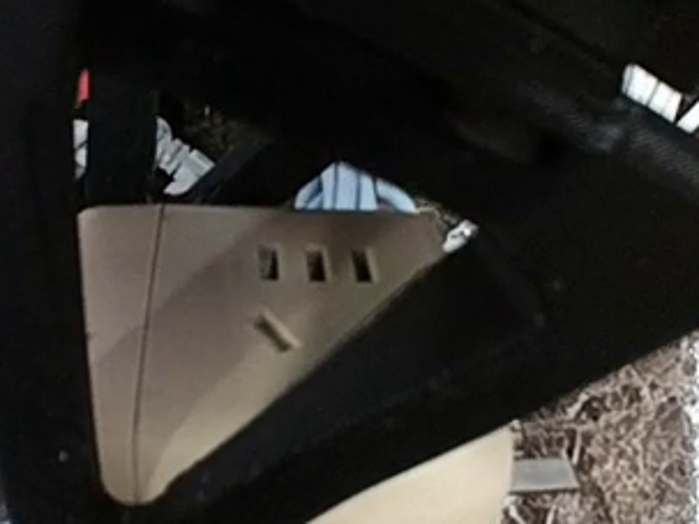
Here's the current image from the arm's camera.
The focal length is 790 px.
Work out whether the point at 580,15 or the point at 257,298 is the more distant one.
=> the point at 257,298
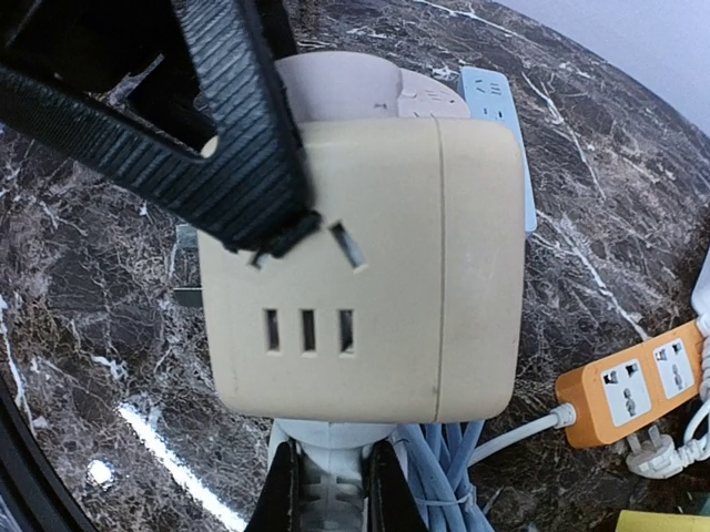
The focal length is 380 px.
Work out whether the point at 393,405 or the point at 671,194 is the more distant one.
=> the point at 671,194
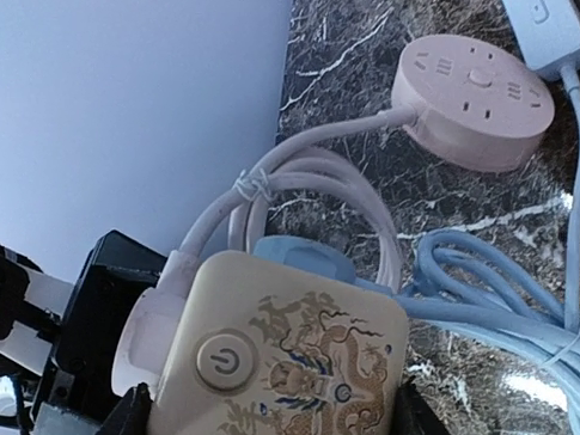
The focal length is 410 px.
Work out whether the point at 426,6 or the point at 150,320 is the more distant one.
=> the point at 426,6
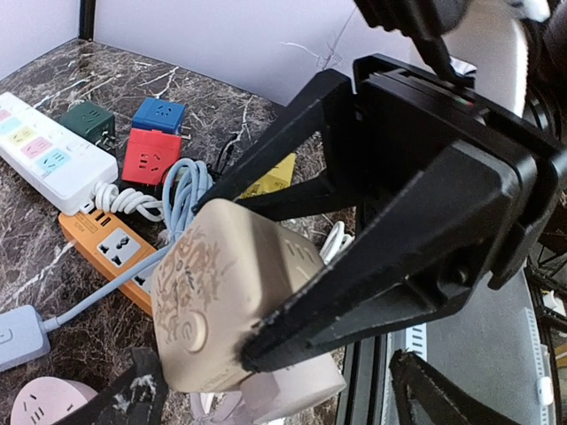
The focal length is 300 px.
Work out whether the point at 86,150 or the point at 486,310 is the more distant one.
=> the point at 486,310
